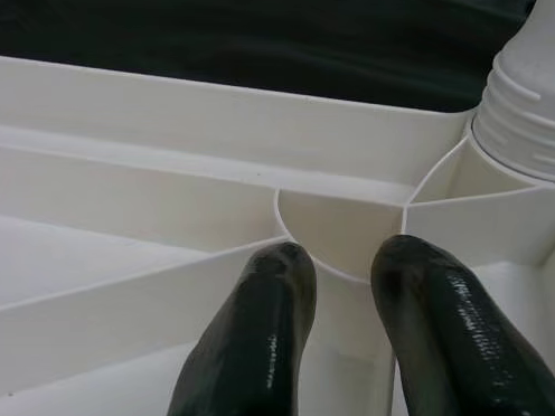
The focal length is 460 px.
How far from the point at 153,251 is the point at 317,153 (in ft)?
0.320

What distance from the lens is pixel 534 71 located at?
0.493 feet

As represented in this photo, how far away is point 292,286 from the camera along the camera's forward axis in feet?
0.253

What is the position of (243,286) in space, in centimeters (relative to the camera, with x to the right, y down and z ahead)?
(-0.6, 1.3, 7.5)

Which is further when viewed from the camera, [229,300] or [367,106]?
[367,106]

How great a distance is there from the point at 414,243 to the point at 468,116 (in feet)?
0.454

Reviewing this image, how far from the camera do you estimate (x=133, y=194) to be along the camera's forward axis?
197mm

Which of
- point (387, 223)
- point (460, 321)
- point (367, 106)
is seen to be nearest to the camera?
point (460, 321)

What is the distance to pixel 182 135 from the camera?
0.834ft

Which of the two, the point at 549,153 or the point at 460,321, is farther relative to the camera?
the point at 549,153

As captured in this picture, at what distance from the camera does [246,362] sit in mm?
61

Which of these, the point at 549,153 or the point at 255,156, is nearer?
the point at 549,153

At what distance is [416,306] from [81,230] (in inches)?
7.38

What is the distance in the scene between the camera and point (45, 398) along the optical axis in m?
0.161

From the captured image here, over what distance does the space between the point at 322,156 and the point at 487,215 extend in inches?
3.88

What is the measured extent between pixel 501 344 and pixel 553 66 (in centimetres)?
12.4

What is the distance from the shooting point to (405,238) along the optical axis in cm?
9.6

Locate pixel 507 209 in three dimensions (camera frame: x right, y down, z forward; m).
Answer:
(0.086, 0.001, 0.165)

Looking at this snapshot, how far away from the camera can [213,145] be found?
0.254 m

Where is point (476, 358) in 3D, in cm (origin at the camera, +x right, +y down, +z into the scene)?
(2.7, 2.0, 5.9)

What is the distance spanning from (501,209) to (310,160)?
10.7 centimetres

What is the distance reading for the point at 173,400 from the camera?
0.207ft

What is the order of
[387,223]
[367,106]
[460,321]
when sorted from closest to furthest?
1. [460,321]
2. [387,223]
3. [367,106]
